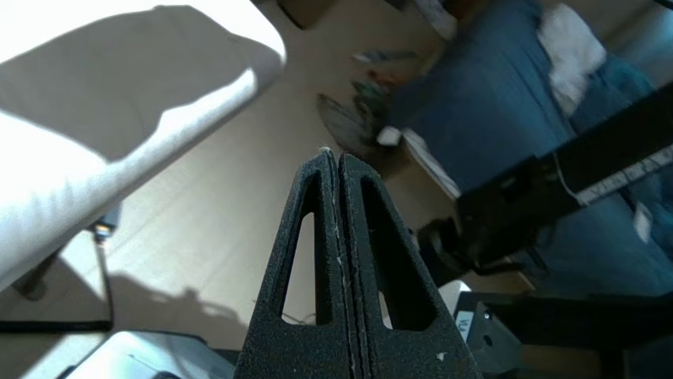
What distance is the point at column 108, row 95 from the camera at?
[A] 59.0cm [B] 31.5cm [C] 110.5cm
B
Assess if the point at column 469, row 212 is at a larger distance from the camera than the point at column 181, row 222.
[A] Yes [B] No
B
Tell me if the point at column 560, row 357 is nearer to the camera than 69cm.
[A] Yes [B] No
A
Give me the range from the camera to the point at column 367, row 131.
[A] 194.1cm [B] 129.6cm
A
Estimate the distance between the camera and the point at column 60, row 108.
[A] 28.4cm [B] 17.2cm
A
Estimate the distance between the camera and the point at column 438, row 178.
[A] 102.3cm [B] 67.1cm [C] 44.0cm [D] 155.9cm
D
